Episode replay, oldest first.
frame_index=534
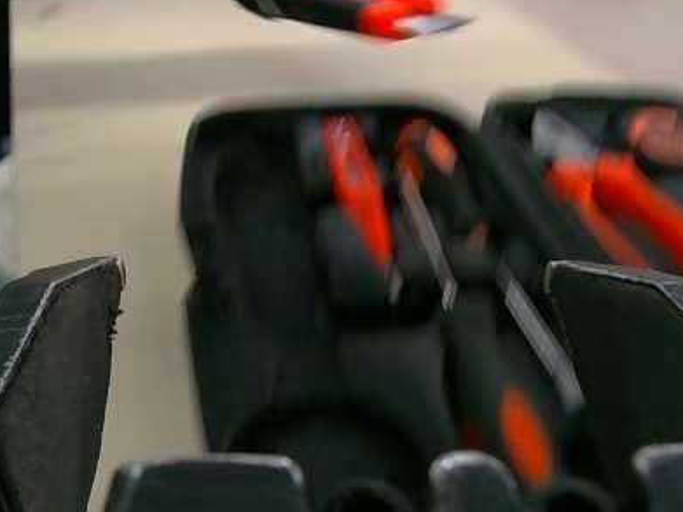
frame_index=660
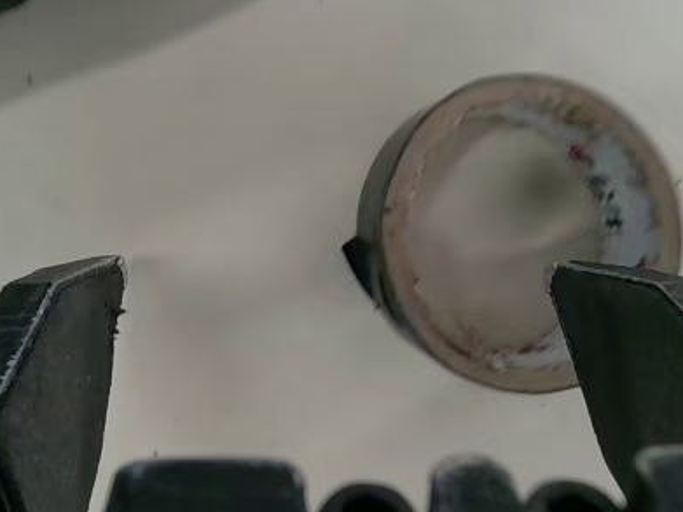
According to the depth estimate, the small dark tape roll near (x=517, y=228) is 12.5 centimeters from the camera.
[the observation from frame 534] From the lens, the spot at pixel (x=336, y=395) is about 21.7 centimeters away.
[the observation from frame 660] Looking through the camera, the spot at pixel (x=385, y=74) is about 12.1 centimeters away.
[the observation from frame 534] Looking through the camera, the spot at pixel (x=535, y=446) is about 19.9 centimeters away.
